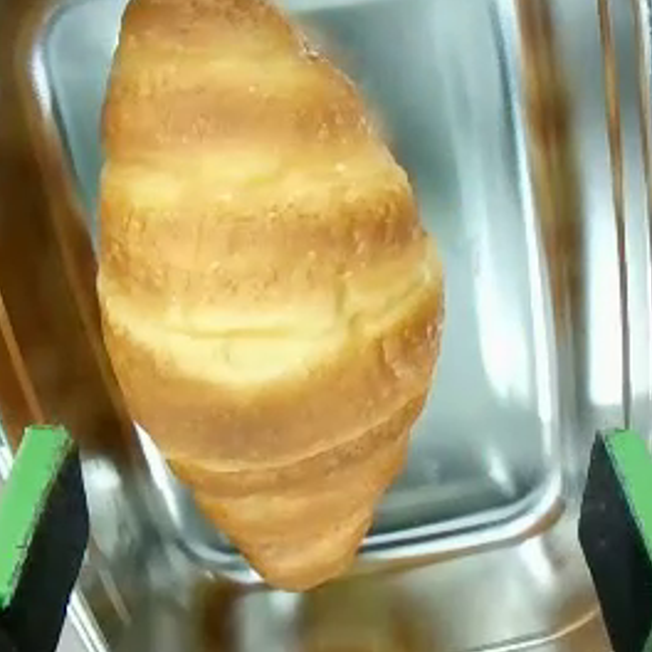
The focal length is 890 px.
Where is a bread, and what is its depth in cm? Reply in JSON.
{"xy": [270, 275], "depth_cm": 15.0}
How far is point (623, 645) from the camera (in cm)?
10.4
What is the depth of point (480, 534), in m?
0.221
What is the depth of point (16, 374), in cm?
16.0
